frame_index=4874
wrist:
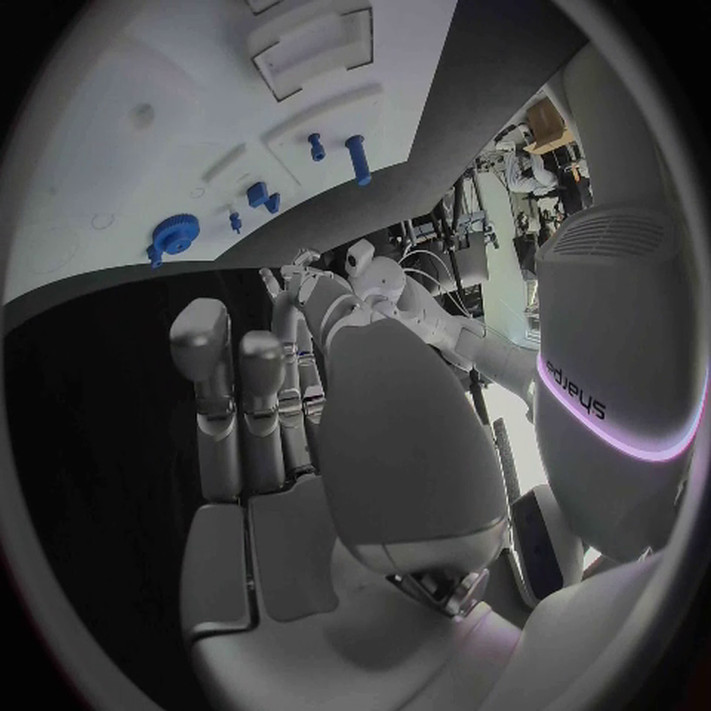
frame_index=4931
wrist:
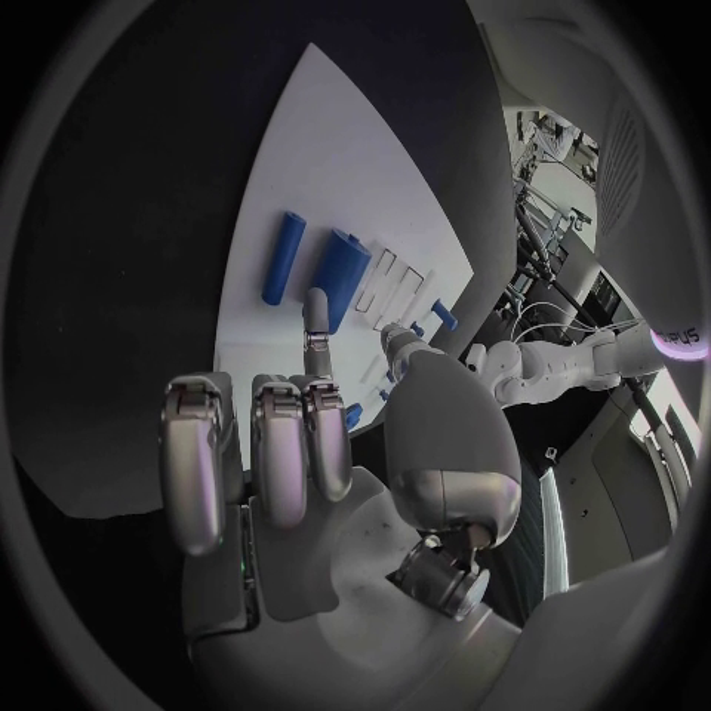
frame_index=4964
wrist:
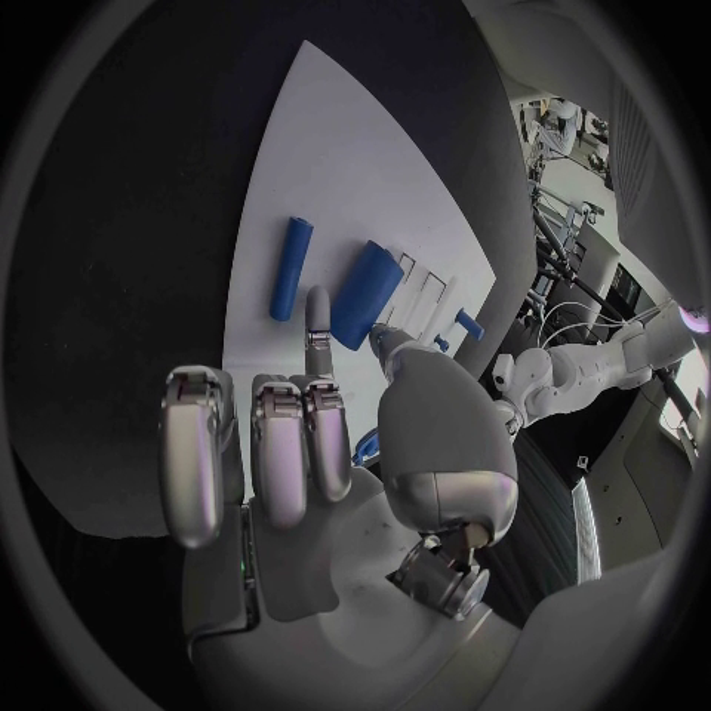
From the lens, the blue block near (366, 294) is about 13.2 centimetres away.
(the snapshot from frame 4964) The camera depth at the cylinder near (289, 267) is 10.5 centimetres.
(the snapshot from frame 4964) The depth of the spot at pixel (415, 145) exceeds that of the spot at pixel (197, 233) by 3.1 centimetres.
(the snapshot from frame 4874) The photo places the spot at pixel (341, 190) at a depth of 30.0 centimetres.
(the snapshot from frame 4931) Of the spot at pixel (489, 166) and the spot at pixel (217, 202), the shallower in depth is the spot at pixel (217, 202).
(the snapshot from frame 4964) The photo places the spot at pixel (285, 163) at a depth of 8.5 centimetres.
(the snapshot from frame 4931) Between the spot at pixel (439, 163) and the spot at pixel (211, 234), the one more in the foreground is the spot at pixel (211, 234).
